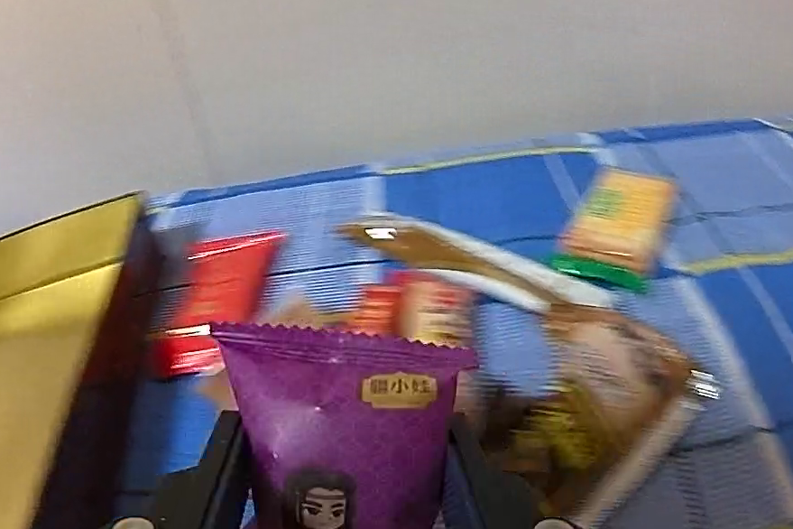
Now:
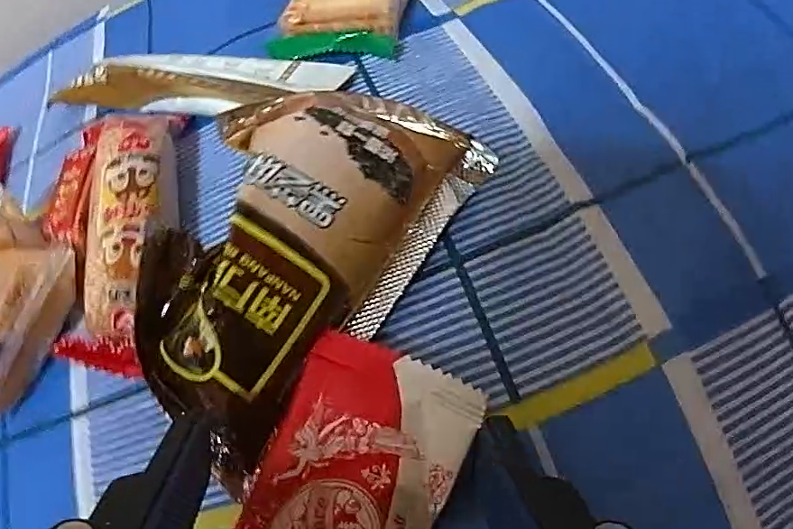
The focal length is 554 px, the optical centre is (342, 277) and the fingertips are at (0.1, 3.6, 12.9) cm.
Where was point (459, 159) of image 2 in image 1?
[687, 381]
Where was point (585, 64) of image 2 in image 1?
[773, 329]
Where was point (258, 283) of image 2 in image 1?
[581, 435]
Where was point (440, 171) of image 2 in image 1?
[676, 387]
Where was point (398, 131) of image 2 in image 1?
[663, 353]
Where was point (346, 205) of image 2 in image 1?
[635, 397]
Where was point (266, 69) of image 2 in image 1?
[548, 275]
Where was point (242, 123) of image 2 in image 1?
[562, 317]
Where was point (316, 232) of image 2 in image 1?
[614, 410]
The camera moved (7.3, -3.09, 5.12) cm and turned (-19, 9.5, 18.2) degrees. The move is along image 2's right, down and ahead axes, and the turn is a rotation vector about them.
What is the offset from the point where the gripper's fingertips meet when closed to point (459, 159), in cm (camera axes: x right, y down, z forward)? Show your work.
In image 1: (687, 381)
Lens distortion: too large to triangulate
Depth by eye ≈ 15.9 cm
Right of the camera ≈ 3.5 cm
Down from the camera ≈ -3.5 cm
From the fingertips = (right, down, depth) − fingertips = (3.5, -3.5, 15.9) − (0.1, 3.6, 12.9) = (3.4, -7.1, 3.0) cm
Between the fingers? no
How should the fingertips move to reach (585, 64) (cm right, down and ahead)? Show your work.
In image 1: (773, 329)
Lens distortion: too large to triangulate
Depth by eye ≈ 17.3 cm
Right of the camera ≈ 8.7 cm
Down from the camera ≈ -7.6 cm
From the fingertips = (right, down, depth) − fingertips = (8.7, -7.6, 17.3) − (0.1, 3.6, 12.9) = (8.6, -11.2, 4.4) cm
Between the fingers? no
